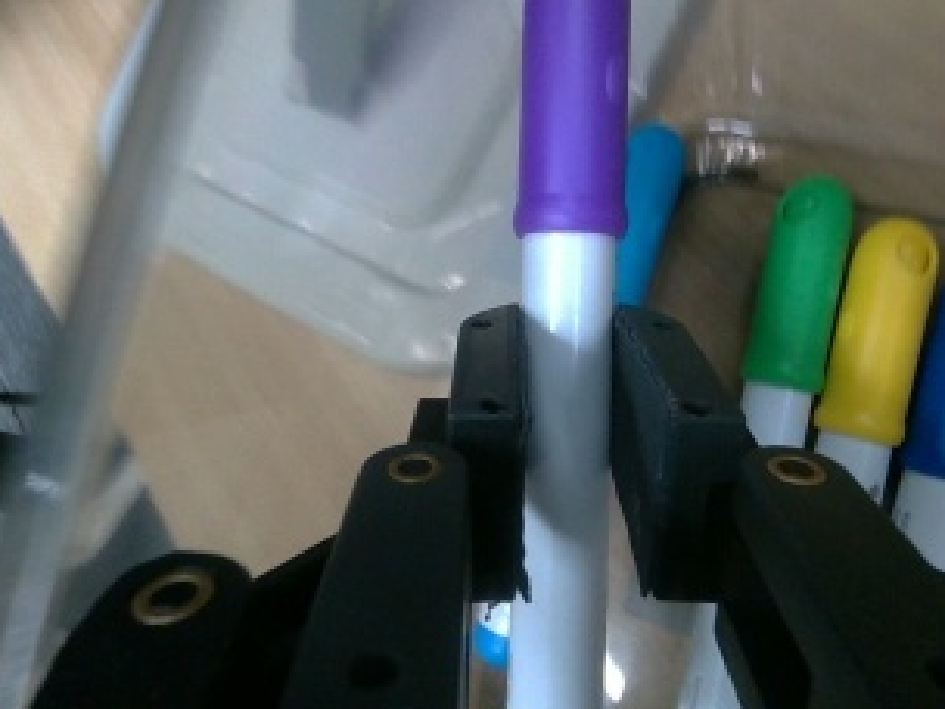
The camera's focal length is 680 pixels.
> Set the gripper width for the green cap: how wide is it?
15 mm
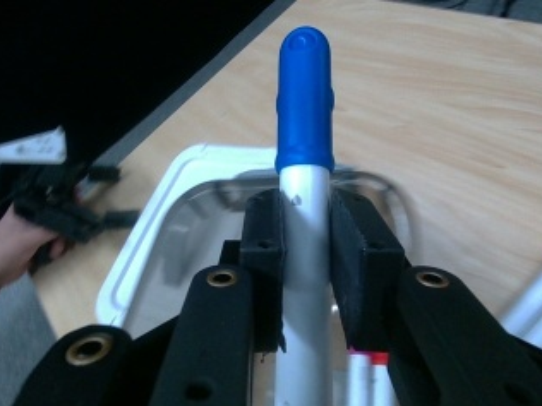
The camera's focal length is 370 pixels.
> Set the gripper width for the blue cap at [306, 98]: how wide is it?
18 mm
